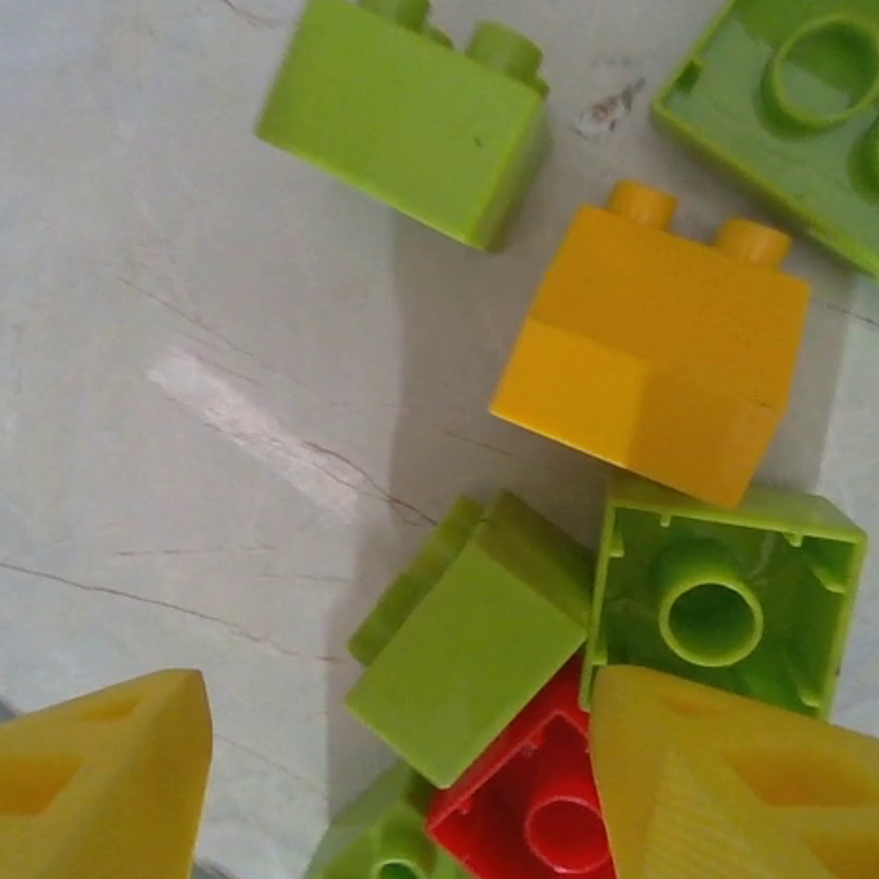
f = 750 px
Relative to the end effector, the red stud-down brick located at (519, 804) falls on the right.
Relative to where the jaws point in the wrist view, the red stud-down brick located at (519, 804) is 30 millimetres down.
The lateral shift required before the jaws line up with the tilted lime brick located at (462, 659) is 9 millimetres to the right.
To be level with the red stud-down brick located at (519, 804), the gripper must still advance 9 millimetres.
